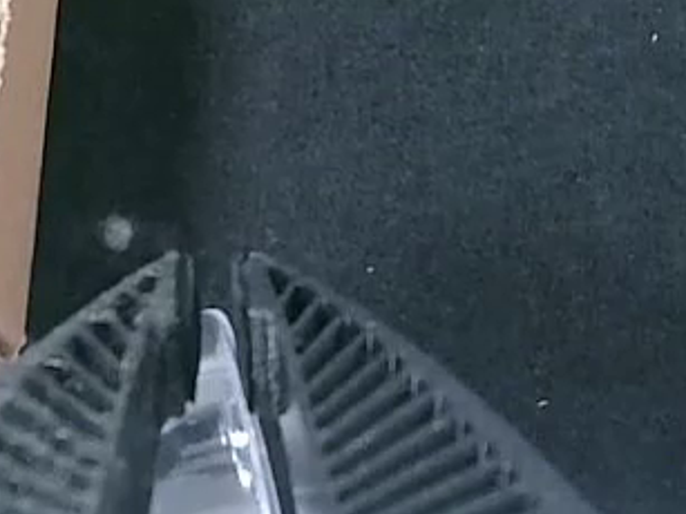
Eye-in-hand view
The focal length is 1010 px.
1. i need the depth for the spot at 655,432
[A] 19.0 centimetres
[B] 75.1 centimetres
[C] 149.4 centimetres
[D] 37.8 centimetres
[A] 19.0 centimetres
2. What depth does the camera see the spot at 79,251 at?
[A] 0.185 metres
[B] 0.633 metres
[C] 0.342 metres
[A] 0.185 metres
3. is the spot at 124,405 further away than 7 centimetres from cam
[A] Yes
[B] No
[A] Yes
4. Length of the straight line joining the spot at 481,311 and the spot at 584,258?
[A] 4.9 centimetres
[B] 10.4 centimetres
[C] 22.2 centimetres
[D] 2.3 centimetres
[D] 2.3 centimetres
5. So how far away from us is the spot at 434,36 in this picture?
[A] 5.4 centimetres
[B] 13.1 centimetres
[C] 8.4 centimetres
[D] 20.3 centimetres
[D] 20.3 centimetres
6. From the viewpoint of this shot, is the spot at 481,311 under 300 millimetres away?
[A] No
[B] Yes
[B] Yes
